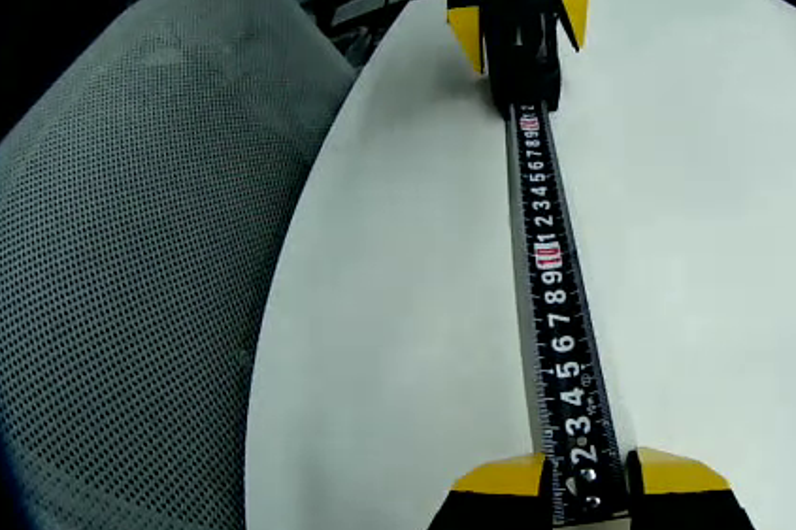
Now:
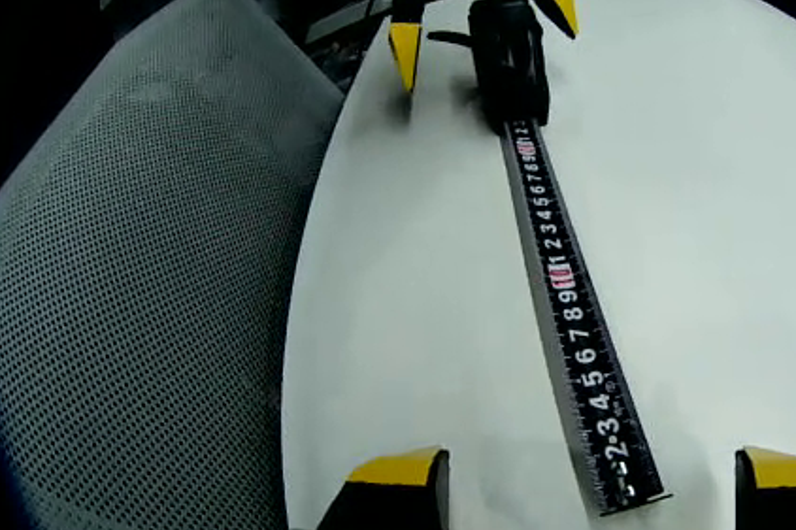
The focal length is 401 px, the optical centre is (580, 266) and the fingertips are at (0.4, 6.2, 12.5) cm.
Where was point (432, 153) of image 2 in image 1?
[436, 134]
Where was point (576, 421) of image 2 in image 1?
[542, 417]
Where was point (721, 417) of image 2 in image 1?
[714, 428]
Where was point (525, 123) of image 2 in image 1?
[533, 106]
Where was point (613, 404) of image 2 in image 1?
[587, 400]
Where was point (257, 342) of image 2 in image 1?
[239, 306]
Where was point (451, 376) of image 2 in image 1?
[425, 360]
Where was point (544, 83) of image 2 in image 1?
[555, 65]
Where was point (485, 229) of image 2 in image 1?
[479, 208]
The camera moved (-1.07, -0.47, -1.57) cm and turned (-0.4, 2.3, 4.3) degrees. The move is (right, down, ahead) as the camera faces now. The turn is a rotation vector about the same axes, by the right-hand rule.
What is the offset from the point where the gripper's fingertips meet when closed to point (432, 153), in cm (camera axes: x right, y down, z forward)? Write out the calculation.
Match in image 1: (436, 134)
Lens distortion: too large to triangulate
Depth by eye ≈ 25.5 cm
Right of the camera ≈ -10.1 cm
Down from the camera ≈ -7.8 cm
Offset = (right, down, depth) − fingertips = (-10.1, -7.8, 25.5) − (0.4, 6.2, 12.5) = (-10.5, -14.0, 13.0) cm
Between the fingers? no
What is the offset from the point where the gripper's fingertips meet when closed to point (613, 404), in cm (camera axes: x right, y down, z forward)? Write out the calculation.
Match in image 1: (587, 400)
Lens distortion: small
Corrected for the turn = (587, 400) rotated by (0.4, -2.3, -4.3) degrees = (581, 397)
Shift in x = 581 − 613 = -32 px
Pixels from centre = 581 − 580 = 1 px
Depth = (focal length × move right − pixels from centre × move ahead) ÷ shift = (401 × (-1.07) − 1 × (-1.57)) ÷ (-32) = (-429.07 − (-1.57)) ÷ (-32) = -427.5 ÷ (-32) = 13.4 cm
Right of the camera ≈ 1.2 cm
Down from the camera ≈ 4.8 cm
Offset = (right, down, depth) − fingertips = (1.2, 4.8, 13.4) − (0.4, 6.2, 12.5) = (0.8, -1.4, 0.9) cm
Between the fingers? maybe
